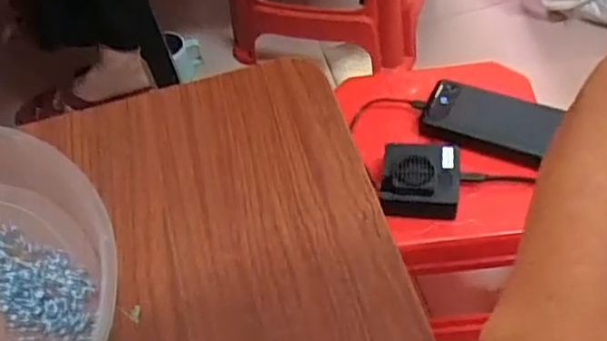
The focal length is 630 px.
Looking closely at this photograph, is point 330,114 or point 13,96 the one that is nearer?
point 330,114

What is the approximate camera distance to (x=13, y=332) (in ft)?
1.011

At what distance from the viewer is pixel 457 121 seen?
673mm

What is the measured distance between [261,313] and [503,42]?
39.84 inches

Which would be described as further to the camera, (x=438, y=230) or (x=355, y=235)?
(x=438, y=230)

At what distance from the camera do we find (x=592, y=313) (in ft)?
0.695

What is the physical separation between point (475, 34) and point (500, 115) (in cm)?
57.3

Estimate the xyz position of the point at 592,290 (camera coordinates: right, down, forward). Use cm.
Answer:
(10.2, 4.2, 21.9)

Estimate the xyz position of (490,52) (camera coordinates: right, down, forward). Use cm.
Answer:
(35.9, -22.7, 119.5)

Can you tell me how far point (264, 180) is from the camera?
1.155ft

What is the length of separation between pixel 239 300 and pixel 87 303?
7.5 centimetres

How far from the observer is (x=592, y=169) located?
27.1 centimetres

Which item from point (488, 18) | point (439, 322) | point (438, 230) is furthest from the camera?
point (488, 18)

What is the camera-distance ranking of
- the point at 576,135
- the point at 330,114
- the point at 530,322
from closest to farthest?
the point at 530,322
the point at 576,135
the point at 330,114

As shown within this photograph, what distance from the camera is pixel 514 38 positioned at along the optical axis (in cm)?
117.6

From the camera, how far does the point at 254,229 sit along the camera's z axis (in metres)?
0.334

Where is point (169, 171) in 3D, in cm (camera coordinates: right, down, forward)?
(-7.6, 0.1, 35.8)

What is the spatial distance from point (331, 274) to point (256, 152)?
3.50 inches

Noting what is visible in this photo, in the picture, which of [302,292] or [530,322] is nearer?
[530,322]

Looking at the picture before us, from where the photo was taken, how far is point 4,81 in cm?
140.3

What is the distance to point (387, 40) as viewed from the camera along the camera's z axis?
108.6 cm

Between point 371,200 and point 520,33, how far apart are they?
0.952 meters

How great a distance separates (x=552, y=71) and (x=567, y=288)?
104.6 centimetres
